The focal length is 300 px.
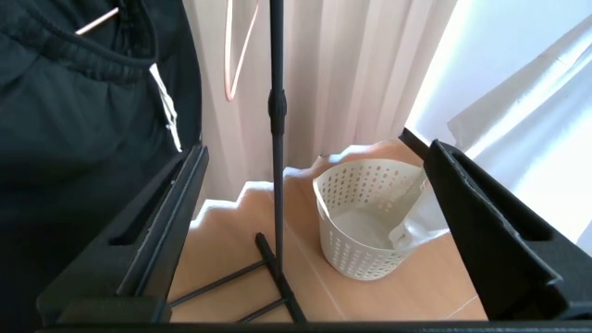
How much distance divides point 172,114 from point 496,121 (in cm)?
51.4

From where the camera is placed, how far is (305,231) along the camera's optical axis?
4.265 feet

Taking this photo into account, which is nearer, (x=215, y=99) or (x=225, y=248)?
(x=215, y=99)

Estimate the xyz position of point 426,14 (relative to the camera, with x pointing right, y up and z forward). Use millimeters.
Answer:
(507, 570, 1140)

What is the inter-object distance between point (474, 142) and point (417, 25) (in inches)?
32.58

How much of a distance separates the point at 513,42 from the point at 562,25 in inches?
5.45

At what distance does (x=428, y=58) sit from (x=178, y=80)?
3.796 ft

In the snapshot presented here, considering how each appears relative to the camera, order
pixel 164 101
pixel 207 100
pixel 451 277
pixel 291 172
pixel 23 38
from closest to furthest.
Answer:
pixel 23 38 < pixel 164 101 < pixel 207 100 < pixel 451 277 < pixel 291 172

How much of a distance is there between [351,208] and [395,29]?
734mm

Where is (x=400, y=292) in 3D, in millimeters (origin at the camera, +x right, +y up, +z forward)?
(406, -482, 1139)

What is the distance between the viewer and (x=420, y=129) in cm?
156.6

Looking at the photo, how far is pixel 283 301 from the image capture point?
42.71 inches

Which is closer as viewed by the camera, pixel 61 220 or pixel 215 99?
pixel 61 220

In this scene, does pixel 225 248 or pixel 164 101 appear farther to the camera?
pixel 225 248

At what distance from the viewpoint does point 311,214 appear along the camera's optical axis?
1.36m

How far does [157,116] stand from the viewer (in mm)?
471

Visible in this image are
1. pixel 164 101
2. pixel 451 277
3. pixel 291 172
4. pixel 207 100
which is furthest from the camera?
pixel 291 172

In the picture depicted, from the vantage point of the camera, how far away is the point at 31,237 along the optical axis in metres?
0.35

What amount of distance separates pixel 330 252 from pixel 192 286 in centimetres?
52.5

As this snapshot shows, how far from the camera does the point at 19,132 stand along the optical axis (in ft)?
0.92

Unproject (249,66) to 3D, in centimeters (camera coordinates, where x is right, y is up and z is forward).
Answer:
(-13.8, 31.5, 96.5)

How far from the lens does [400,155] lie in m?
1.61

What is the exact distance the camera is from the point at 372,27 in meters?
1.07
